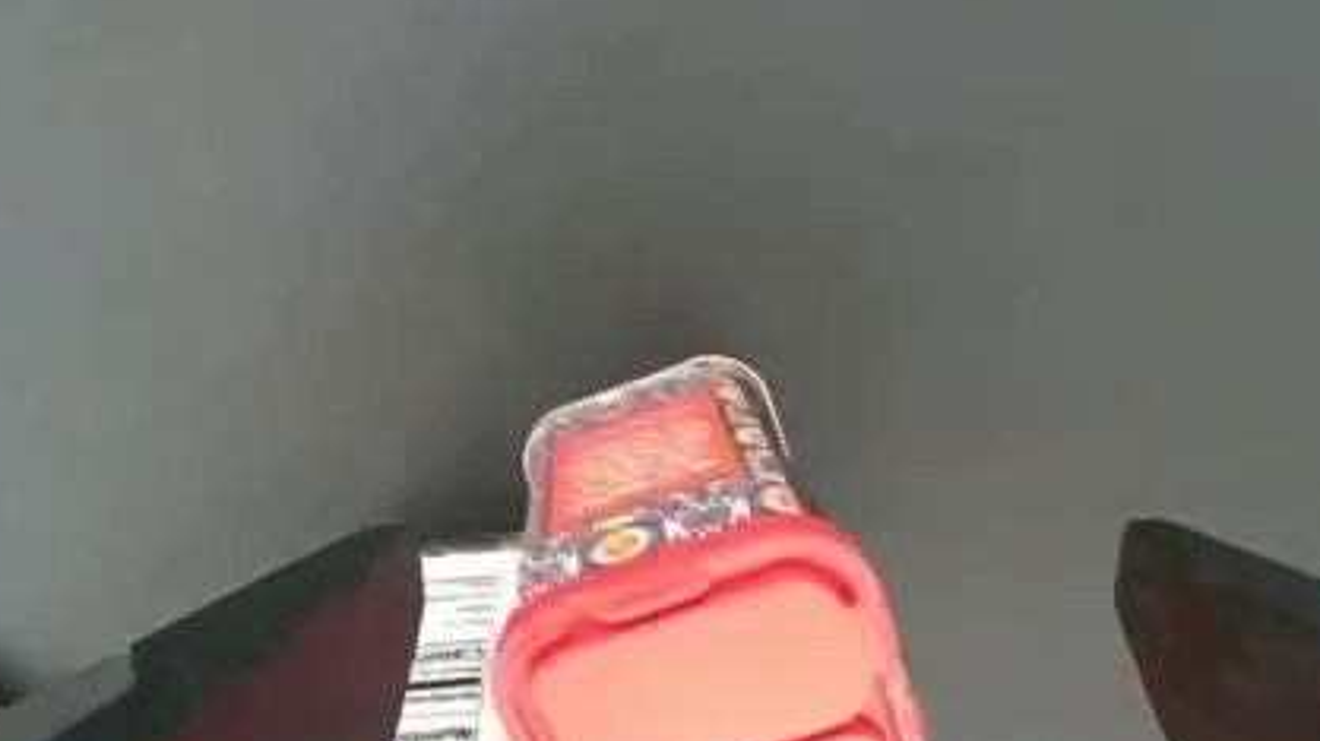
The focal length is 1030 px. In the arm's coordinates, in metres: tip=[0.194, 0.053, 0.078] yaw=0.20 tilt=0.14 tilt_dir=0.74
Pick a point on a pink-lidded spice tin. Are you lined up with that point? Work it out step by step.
Pink-lidded spice tin: at (707, 663)
Spot straight below the gripper: (739, 535)
Gap right in the picture ≈ -0.005 m
Gap up in the picture ≈ -0.013 m
Picture right, in the arm's axes = (cos(yaw), sin(yaw)) = (cos(0.20), sin(0.20)) = (0.980, 0.199)
Picture up, in the arm's axes = (-sin(yaw), cos(yaw)) = (-0.199, 0.980)
Move = gap right * picture right + gap up * picture up = -0.005 * (0.980, 0.199) + (-0.013) * (-0.199, 0.980) = (-0.002, -0.014) m
Target = tip + move = (0.194, 0.053) + (-0.002, -0.014) = (0.192, 0.039) m
Distance to move = sqrt((-0.002)^2 + (-0.014)^2) = 0.014 m
Lined up (within 0.02 m)? 0.014 < 0.02, so yes
